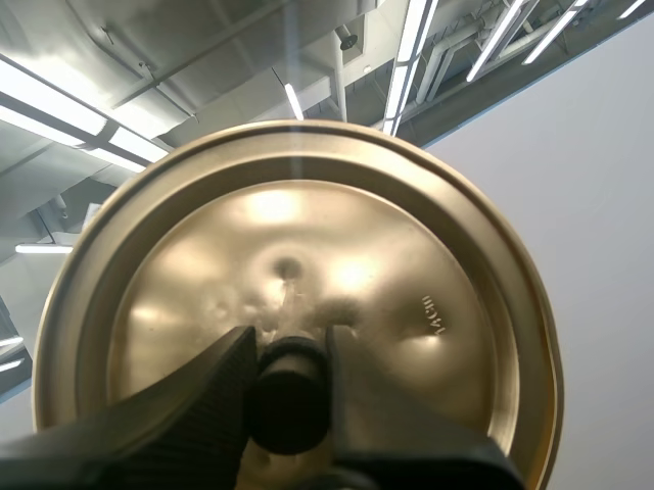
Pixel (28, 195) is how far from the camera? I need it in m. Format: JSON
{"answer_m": 2.689}
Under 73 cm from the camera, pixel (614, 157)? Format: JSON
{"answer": true}
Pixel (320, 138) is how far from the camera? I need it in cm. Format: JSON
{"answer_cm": 13.8}
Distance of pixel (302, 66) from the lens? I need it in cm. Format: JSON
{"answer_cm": 280.4}
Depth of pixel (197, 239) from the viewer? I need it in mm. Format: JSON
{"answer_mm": 141}
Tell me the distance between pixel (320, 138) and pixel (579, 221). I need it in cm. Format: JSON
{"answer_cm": 41.9}
